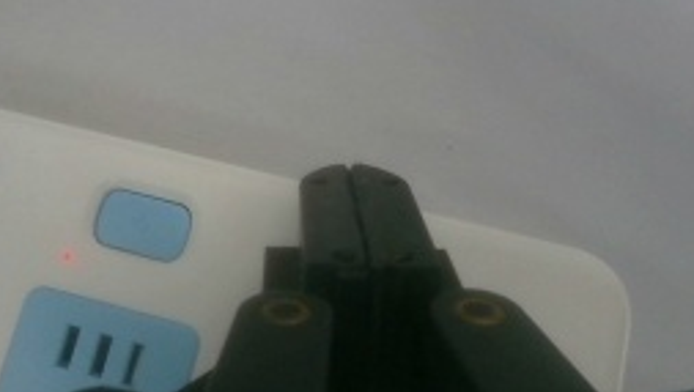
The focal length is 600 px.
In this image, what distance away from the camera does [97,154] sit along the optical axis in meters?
0.113

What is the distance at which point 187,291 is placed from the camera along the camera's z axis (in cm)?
11.0

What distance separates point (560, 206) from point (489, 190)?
0.057ft

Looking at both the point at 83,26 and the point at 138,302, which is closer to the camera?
the point at 138,302

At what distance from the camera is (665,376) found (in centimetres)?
14.4

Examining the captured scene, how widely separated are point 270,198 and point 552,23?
9.2cm

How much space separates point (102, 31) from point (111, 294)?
76mm

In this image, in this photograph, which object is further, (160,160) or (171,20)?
(171,20)

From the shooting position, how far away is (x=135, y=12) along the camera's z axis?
15.1cm

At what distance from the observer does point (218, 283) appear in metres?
0.110

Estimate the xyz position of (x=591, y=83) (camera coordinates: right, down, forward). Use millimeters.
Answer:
(61, -28, 155)

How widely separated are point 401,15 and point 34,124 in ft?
0.304

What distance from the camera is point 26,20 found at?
5.85 inches

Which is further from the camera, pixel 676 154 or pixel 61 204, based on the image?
pixel 676 154

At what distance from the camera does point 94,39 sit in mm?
149

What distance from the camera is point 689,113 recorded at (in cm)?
15.5

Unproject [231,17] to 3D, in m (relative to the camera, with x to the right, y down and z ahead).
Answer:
(-0.030, -0.047, 0.152)

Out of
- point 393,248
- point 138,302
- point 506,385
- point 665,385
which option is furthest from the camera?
point 665,385

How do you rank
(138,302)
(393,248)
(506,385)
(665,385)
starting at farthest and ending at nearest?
(665,385) > (138,302) > (393,248) > (506,385)

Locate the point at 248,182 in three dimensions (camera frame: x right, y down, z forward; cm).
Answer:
(-1.9, -0.3, 11.5)

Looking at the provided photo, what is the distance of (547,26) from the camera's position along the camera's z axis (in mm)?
156

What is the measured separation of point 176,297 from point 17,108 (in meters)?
0.075

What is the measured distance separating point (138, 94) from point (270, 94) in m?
0.034
